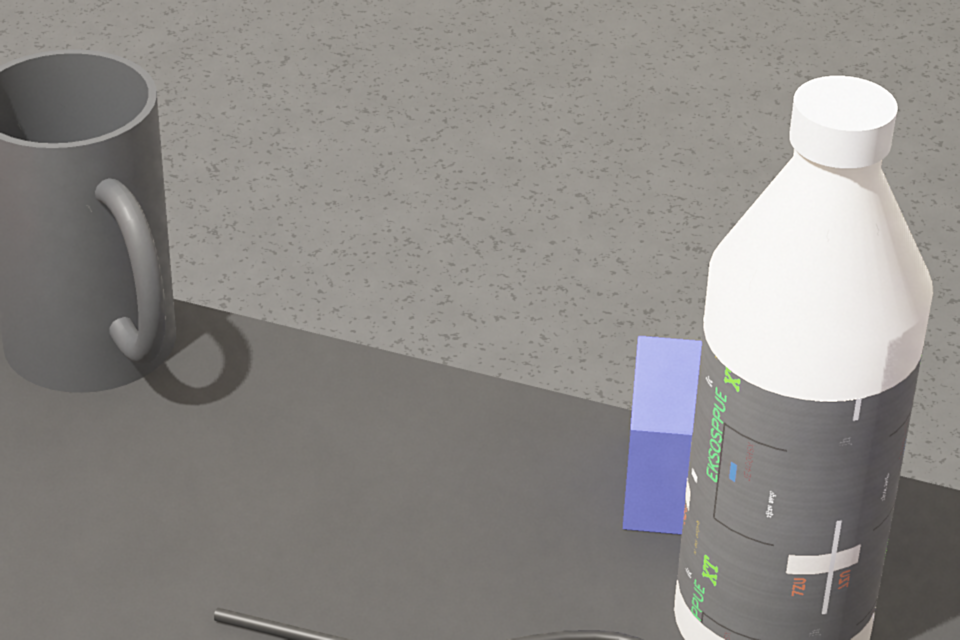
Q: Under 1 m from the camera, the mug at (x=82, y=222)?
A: yes
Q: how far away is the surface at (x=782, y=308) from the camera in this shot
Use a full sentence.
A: Relative to the camera, the surface at (x=782, y=308) sits at a depth of 0.663 m.
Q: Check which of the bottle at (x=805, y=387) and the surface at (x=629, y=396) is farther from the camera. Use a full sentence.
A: For the bottle at (x=805, y=387) versus the surface at (x=629, y=396), the deeper object is the surface at (x=629, y=396).
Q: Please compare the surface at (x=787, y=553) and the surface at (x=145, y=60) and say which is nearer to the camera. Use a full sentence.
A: Between the surface at (x=787, y=553) and the surface at (x=145, y=60), the one that comes first in depth is the surface at (x=787, y=553).
